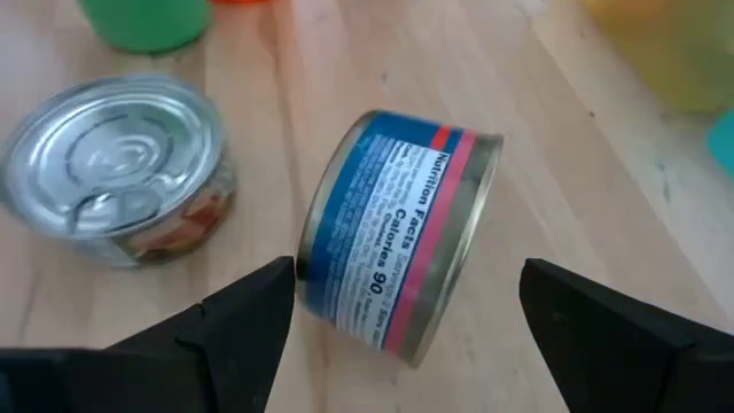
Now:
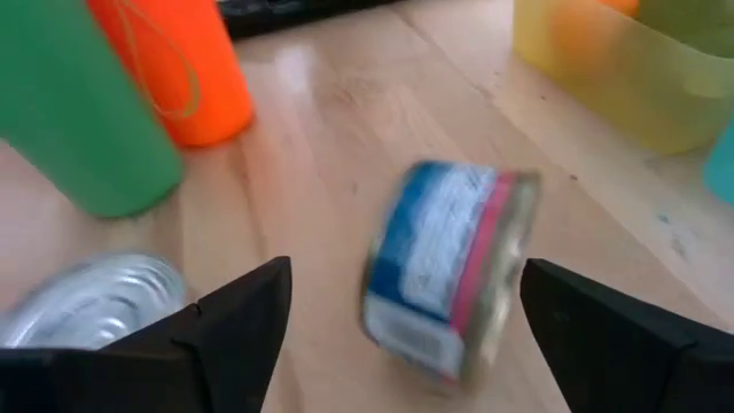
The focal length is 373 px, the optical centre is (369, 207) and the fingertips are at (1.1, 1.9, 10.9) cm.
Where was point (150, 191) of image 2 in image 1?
[177, 32]
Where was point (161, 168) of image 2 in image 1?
[191, 11]
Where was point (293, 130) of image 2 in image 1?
[329, 8]
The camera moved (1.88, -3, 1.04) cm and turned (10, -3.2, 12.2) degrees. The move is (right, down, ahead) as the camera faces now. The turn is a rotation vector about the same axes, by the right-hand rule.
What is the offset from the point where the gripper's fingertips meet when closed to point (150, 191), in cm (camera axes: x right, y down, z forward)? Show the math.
In image 1: (177, 32)
Lens distortion: small
With the camera's turn undone = (177, 32) rotated by (-10, 3.2, -12.2) degrees = (189, 147)
Disparity in y = 147 - 191 = -44 px
Pixels from centre = 147 - 207 = -60 px
Depth = (focal length * move down - pixels from centre * move ahead) / disparity = (373 * (-3) - (-60) * 1.04) / (-44) = (-1119 - (-62.4)) / (-44) = -1056.6 / (-44) = 24.0 cm
Right of the camera ≈ -14.2 cm
Down from the camera ≈ -1.1 cm
From the fingertips = (right, down, depth) - fingertips = (-14.2, -1.1, 24.0) - (1.1, 1.9, 10.9) = (-15.3, -3.0, 13.1) cm
Between the fingers? no
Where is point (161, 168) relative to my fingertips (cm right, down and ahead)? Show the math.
In image 1: (191, 11)
Lens distortion: small
With the camera's turn undone = (191, 11) rotated by (-10, 3.2, -12.2) degrees = (199, 126)
Disparity in y = 126 - 168 = -42 px
Pixels from centre = 126 - 207 = -81 px
Depth = (focal length * move down - pixels from centre * move ahead) / disparity = (373 * (-3) - (-81) * 1.04) / (-42) = (-1119 - (-84.24)) / (-42) = -1034.76 / (-42) = 24.6 cm
Right of the camera ≈ -13.9 cm
Down from the camera ≈ -2.7 cm
From the fingertips = (right, down, depth) - fingertips = (-13.9, -2.7, 24.6) - (1.1, 1.9, 10.9) = (-15.0, -4.6, 13.7) cm
Between the fingers? no
